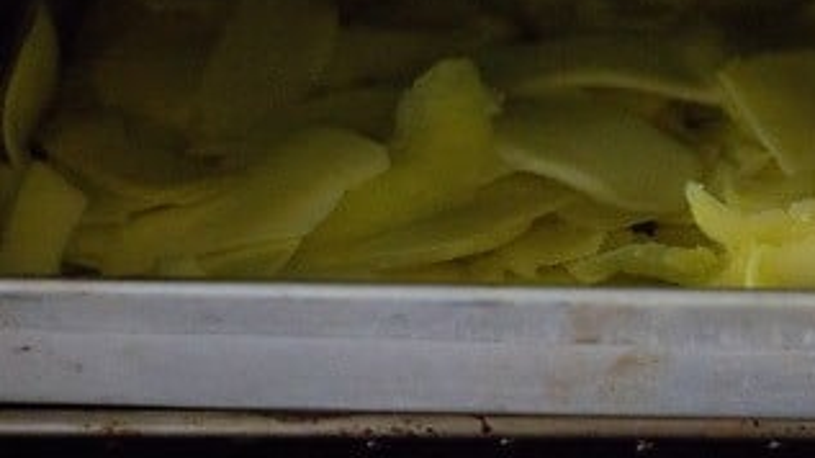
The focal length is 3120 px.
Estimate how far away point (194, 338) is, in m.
0.65
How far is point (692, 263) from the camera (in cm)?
71.4
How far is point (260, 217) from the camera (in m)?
0.72
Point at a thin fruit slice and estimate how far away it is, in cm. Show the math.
Location: (255, 201)
Opposite edges: (104, 268), (381, 147)
Size in the image = √((381 − 104)² + (268 − 147)²) = 302 px
Physical size ≈ 7.0 cm
Distance = focal length × physical size / size in the image = 3120 × 7.0 / 302 = 72.3 cm
